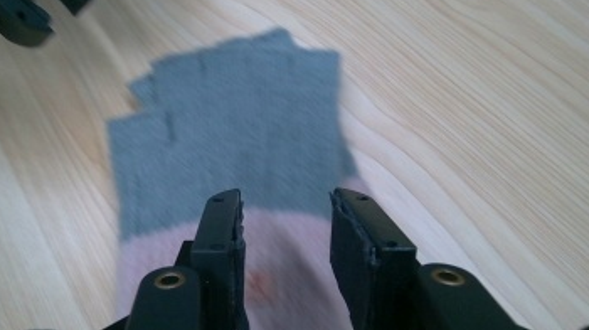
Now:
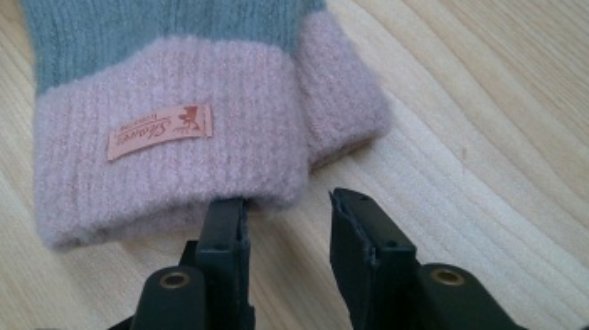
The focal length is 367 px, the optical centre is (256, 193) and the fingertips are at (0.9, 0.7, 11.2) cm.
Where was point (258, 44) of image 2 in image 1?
[306, 212]
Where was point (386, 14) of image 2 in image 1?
[407, 177]
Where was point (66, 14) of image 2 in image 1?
[147, 171]
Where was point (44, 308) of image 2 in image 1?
out of view
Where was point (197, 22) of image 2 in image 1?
[258, 194]
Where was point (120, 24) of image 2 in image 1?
[192, 184]
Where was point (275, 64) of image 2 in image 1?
[320, 233]
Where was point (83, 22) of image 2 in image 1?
[161, 179]
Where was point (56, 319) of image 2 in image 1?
out of view
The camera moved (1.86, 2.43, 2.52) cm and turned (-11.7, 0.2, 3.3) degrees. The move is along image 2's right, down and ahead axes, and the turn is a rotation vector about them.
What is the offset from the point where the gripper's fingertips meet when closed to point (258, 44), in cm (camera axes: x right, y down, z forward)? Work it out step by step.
In image 1: (306, 212)
Lens distortion: small
With the camera's turn undone = (306, 212) rotated by (11.7, -0.2, -3.3) degrees = (304, 134)
Disparity in y = 134 - 44 = 90 px
Pixels from centre = 134 - 193 = -59 px
Depth = (focal length * move down - pixels from centre * move ahead) / disparity = (367 * 2.43 - (-59) * 2.52) / 90 = (891.81 - (-148.68)) / 90 = 1040.49 / 90 = 11.6 cm
Right of the camera = (x - centre x) * depth / focal length = (258 - 256) * 11.6 / 367 = 0.1 cm
Down from the camera = (y - centre y) * depth / focal length = (44 - 193) * 11.6 / 367 = -4.7 cm
Offset = (right, down, depth) - fingertips = (0.1, -4.7, 11.6) - (0.9, 0.7, 11.2) = (-0.8, -5.4, 0.4) cm
If I closed now, would that point be between the fingertips? no
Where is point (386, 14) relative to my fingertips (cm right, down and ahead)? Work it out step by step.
In image 1: (407, 177)
Lens distortion: small
With the camera's turn undone = (407, 177) rotated by (11.7, -0.2, -3.3) degrees = (407, 91)
Disparity in y = 91 - 14 = 77 px
Pixels from centre = 91 - 193 = -102 px
Depth = (focal length * move down - pixels from centre * move ahead) / disparity = (367 * 2.43 - (-102) * 2.52) / 77 = (891.81 - (-257.04)) / 77 = 1148.85 / 77 = 14.9 cm
Right of the camera = (x - centre x) * depth / focal length = (386 - 256) * 14.9 / 367 = 5.3 cm
Down from the camera = (y - centre y) * depth / focal length = (14 - 193) * 14.9 / 367 = -7.3 cm
Offset = (right, down, depth) - fingertips = (5.3, -7.3, 14.9) - (0.9, 0.7, 11.2) = (4.4, -8.0, 3.7) cm
If I closed now, would that point be between the fingertips? no
